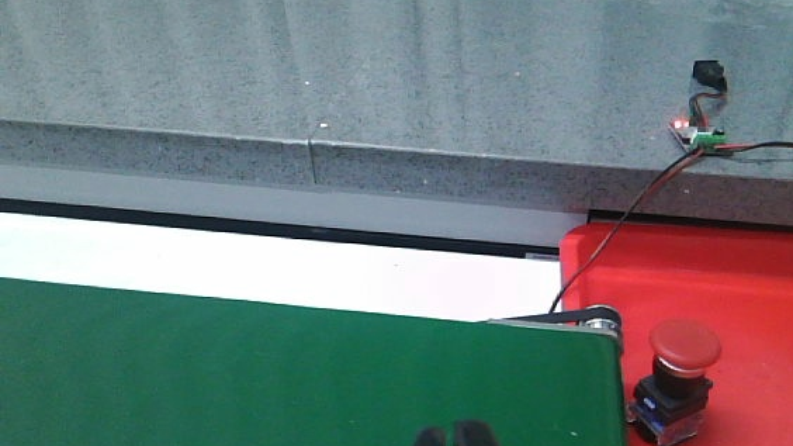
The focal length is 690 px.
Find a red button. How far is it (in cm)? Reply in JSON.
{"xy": [682, 342], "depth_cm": 38.4}
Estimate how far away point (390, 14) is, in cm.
76.7
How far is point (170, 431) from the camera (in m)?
0.343
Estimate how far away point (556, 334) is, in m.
0.398
